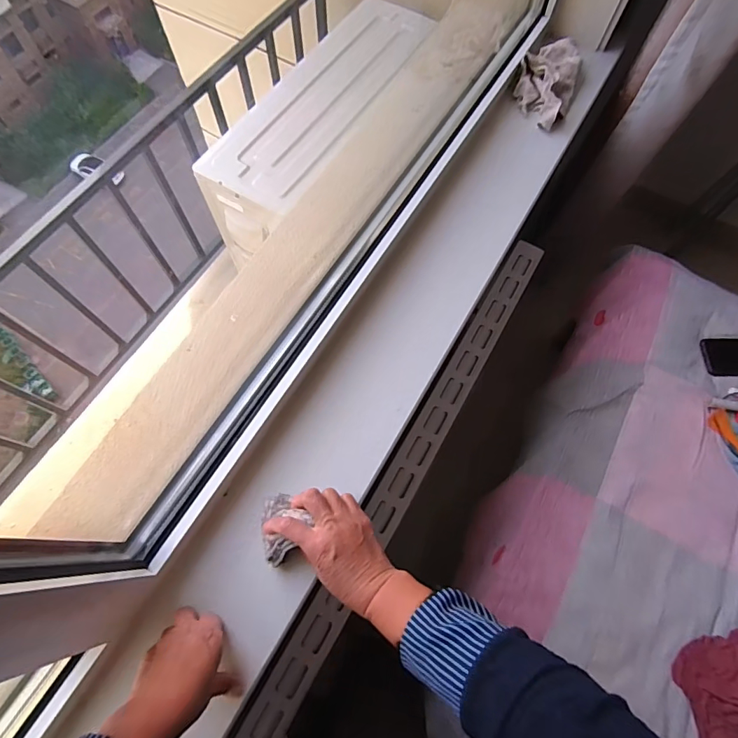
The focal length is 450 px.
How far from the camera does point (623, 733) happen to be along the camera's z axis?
0.966 feet

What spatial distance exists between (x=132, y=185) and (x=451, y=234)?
0.858 meters

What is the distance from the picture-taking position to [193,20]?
6.543 feet

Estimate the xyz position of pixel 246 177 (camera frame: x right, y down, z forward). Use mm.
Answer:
(-284, -442, 1047)

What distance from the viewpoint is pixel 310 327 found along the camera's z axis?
0.595m

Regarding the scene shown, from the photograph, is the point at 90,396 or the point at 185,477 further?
the point at 90,396

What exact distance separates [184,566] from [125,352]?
42.36 inches

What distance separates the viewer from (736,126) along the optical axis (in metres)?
1.444

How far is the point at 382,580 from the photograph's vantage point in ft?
1.501

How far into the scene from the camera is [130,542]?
49.2 centimetres

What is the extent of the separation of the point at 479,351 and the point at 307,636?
22.94 inches

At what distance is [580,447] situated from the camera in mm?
843

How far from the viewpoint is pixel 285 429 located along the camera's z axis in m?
0.581

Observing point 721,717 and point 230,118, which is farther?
point 230,118

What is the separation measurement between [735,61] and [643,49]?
37.34 inches

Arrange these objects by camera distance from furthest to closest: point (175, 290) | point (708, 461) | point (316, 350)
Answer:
point (175, 290) > point (708, 461) > point (316, 350)

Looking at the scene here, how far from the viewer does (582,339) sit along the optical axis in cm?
102.4

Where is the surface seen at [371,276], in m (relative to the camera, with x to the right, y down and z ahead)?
(0.003, -0.129, 0.632)

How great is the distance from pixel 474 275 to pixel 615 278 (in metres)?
0.536

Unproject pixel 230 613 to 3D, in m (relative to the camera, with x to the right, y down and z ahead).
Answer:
(-0.155, 0.274, 0.507)

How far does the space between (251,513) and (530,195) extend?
636 millimetres

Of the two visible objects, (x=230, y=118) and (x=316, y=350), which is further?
(x=230, y=118)

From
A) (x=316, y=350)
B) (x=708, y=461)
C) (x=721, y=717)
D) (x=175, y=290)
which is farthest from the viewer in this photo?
(x=175, y=290)
